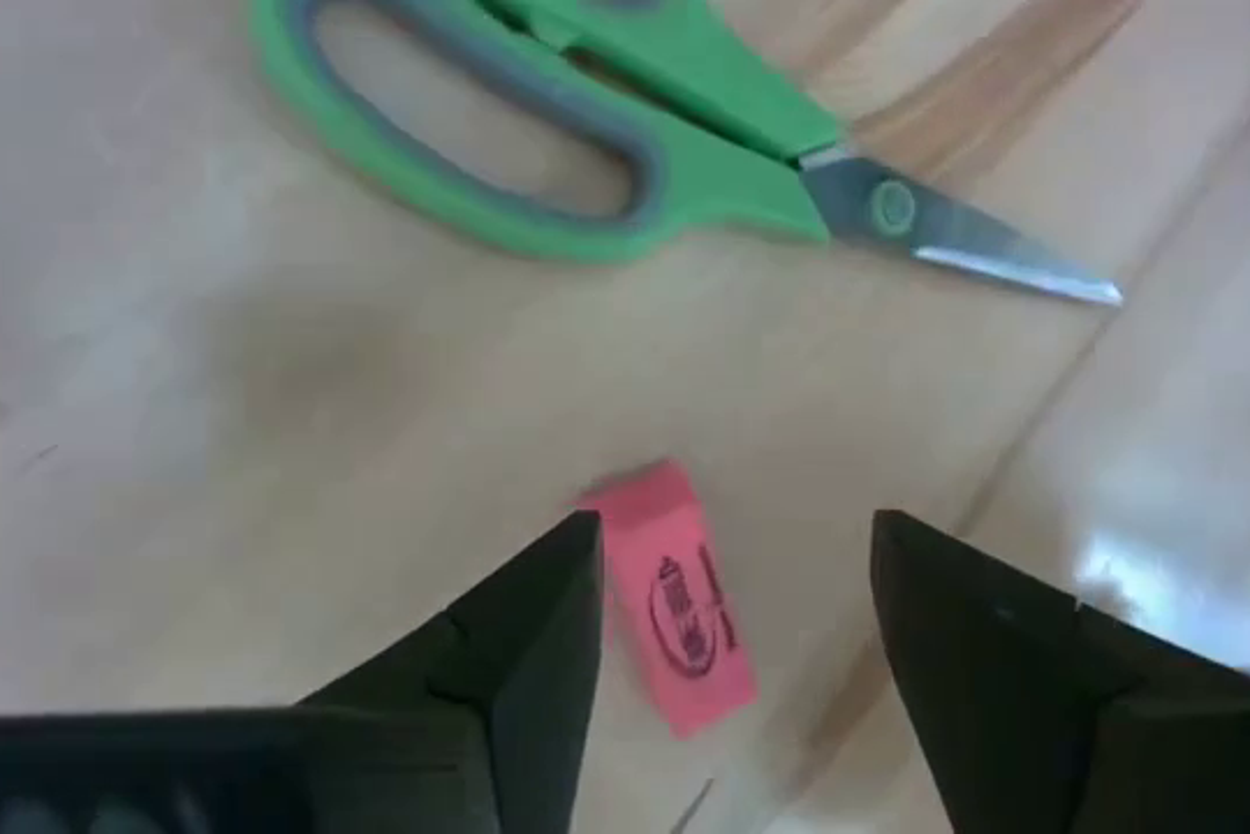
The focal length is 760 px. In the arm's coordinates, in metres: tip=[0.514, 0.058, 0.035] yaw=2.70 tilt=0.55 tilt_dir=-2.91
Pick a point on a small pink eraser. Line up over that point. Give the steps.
Small pink eraser: at (681, 612)
Where the gripper would land: (663, 511)
Gap right in the picture ≈ 0.005 m
Gap up in the picture ≈ -0.019 m
Picture right, in the arm's axes = (cos(yaw), sin(yaw)) = (cos(2.70), sin(2.70)) = (-0.904, 0.427)
Picture up, in the arm's axes = (-sin(yaw), cos(yaw)) = (-0.427, -0.904)
Move = gap right × picture right + gap up × picture up = 0.005 × (-0.904, 0.427) + (-0.019) × (-0.427, -0.904) = (0.004, 0.019) m
Goal = tip + move = (0.514, 0.058) + (0.004, 0.019) = (0.518, 0.077) m
Length of the move = √(0.004² + 0.019²) = 0.019 m
Lined up before the move (within 0.02 m)? 0.019 < 0.02, so yes
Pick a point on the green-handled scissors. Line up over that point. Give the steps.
Green-handled scissors: at (621, 116)
Where the gripper would land: (663, 511)
Gap right in the picture ≈ -0.009 m
Gap up in the picture ≈ 0.070 m
Picture right, in the arm's axes = (cos(yaw), sin(yaw)) = (cos(2.70), sin(2.70)) = (-0.904, 0.427)
Picture up, in the arm's axes = (-sin(yaw), cos(yaw)) = (-0.427, -0.904)
Move = gap right × picture right + gap up × picture up = -0.009 × (-0.904, 0.427) + 0.070 × (-0.427, -0.904) = (-0.022, -0.067) m
Goal = tip + move = (0.514, 0.058) + (-0.022, -0.067) = (0.492, -0.009) m
Length of the move = √((-0.022)² + (-0.067)²) = 0.071 m
Lined up before the move (within 0.02 m)? 0.071 ≥ 0.02, so no
